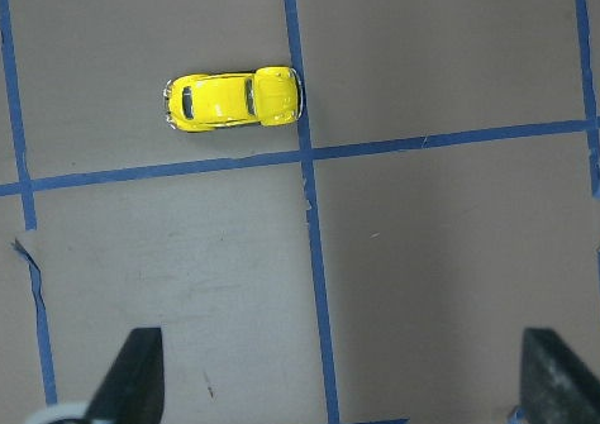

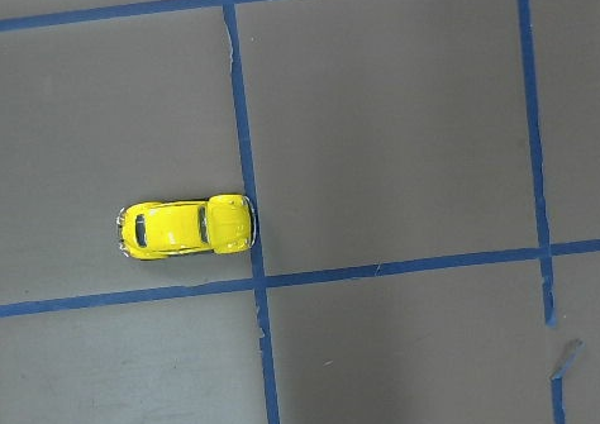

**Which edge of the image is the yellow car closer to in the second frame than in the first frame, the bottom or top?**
bottom

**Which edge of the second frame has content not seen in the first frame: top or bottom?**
top

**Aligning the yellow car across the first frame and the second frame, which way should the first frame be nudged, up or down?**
down

